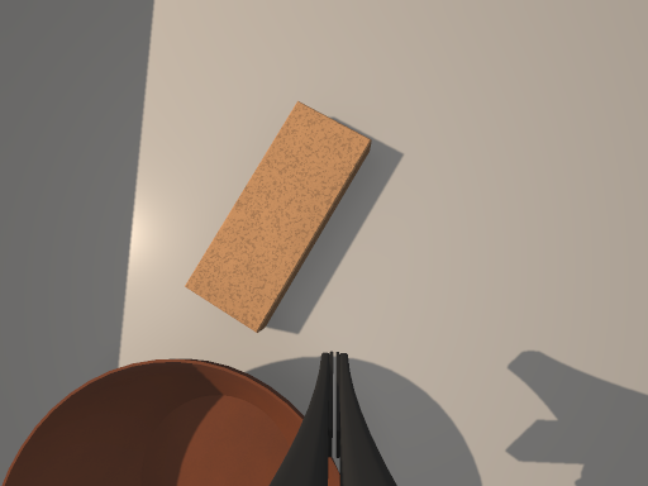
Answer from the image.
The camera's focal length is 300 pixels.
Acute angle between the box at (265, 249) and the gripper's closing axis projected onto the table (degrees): 60
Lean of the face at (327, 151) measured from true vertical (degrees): 90
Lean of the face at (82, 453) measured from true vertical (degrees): 36
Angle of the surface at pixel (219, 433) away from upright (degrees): 90
